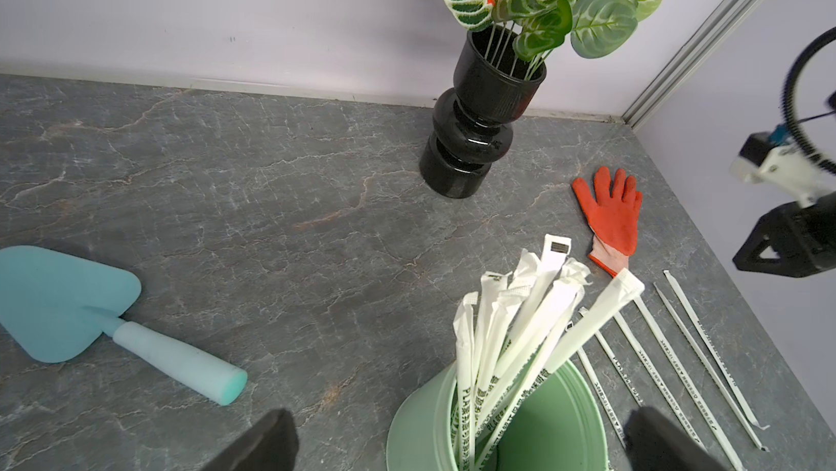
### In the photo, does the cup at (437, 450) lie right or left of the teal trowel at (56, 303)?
right

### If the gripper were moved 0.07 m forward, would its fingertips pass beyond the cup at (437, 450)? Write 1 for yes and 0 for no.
1

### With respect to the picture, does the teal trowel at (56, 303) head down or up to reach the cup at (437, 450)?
down

